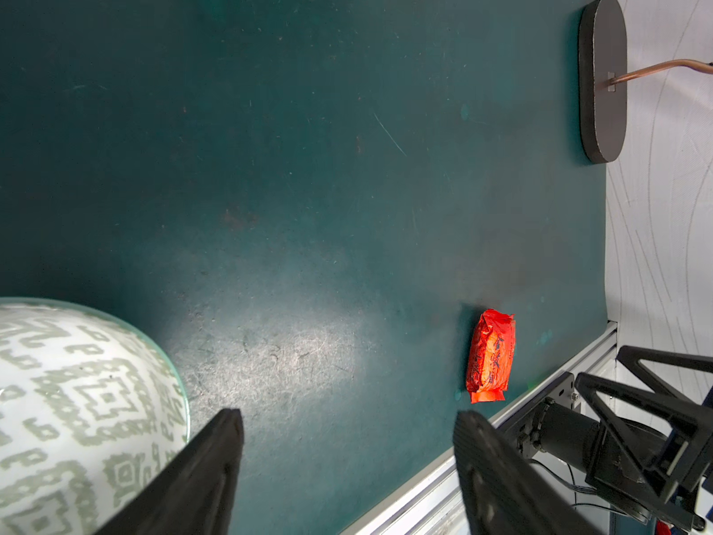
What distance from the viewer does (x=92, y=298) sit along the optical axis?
154mm

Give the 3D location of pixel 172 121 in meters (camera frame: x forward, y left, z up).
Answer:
(0.167, 0.106, 0.078)

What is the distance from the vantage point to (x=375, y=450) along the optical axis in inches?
10.79

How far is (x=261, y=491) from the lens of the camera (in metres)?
0.216

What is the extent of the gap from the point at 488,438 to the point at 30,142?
8.70 inches

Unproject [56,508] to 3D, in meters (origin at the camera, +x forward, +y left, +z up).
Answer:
(0.137, 0.138, -0.104)

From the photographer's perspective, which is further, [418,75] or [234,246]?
[418,75]

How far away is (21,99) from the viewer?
0.133 m

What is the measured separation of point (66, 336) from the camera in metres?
0.136

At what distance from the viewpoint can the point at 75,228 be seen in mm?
148

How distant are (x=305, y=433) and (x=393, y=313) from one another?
0.116m

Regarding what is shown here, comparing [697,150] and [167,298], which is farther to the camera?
[697,150]

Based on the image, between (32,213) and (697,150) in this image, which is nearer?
(32,213)

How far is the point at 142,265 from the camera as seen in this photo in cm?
16.5

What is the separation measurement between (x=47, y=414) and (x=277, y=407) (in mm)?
122

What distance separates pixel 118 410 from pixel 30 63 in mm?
162

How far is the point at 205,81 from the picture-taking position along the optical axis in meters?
0.174

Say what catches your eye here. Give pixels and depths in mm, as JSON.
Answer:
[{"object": "bowl", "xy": [43, 416], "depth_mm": 140}]
